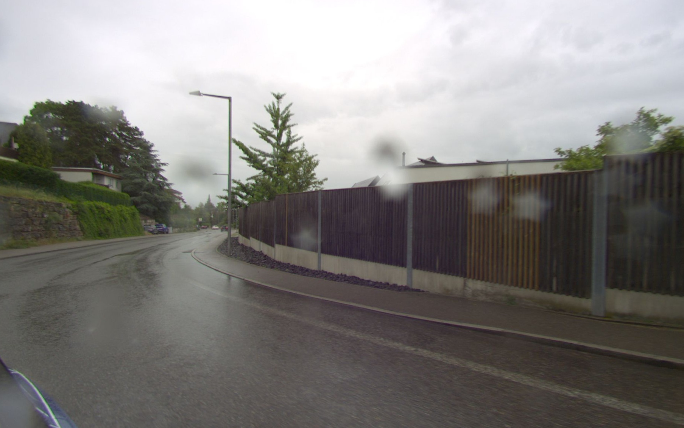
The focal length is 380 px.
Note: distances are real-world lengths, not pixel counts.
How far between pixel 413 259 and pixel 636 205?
438 centimetres

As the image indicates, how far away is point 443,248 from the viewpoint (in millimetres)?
8206

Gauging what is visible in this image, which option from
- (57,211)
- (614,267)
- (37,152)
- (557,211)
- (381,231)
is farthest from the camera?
(37,152)

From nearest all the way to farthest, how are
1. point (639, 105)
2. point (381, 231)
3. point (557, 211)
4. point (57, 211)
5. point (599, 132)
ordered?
point (557, 211) → point (639, 105) → point (599, 132) → point (381, 231) → point (57, 211)

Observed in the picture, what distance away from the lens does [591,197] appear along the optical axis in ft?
19.3

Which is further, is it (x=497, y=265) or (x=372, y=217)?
(x=372, y=217)

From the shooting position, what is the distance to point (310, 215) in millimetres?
12671

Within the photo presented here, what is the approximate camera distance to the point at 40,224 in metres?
26.8

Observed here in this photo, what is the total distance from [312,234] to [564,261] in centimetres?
781

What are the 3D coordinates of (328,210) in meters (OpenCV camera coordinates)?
(-0.41, -0.10, 11.75)

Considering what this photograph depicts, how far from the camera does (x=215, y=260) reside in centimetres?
1931

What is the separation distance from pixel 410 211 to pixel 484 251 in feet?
7.00

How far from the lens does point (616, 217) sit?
18.5ft

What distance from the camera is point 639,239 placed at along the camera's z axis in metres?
5.46

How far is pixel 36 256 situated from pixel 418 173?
2068cm

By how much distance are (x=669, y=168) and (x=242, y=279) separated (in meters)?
10.5

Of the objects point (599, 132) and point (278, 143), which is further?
point (278, 143)

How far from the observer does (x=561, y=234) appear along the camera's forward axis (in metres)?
6.26

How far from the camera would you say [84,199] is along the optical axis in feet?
126

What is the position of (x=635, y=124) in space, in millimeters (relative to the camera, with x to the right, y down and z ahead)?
(5177, -1538, 6636)

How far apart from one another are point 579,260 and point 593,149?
289 centimetres

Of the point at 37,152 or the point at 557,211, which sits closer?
the point at 557,211

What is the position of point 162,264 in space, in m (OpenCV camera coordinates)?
(-8.35, 2.30, 17.61)
